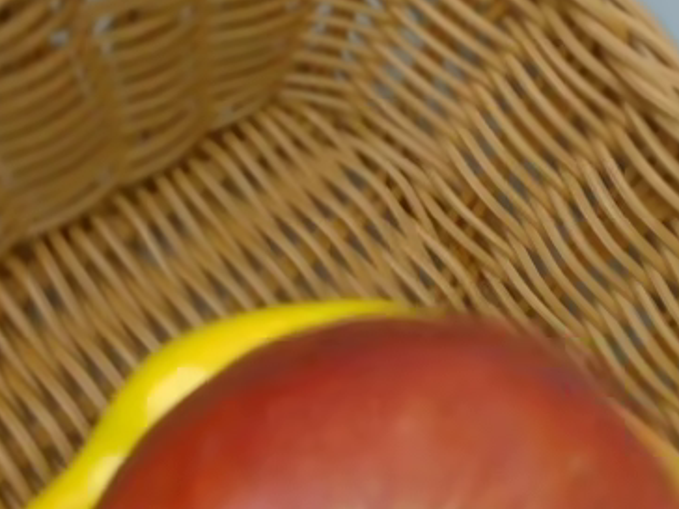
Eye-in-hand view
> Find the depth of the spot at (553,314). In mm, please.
236
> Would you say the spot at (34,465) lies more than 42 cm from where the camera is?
No
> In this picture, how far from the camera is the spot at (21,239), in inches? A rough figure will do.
8
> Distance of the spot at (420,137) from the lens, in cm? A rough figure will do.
24
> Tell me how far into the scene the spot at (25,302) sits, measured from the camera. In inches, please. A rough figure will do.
9
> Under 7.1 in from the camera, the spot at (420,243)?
No
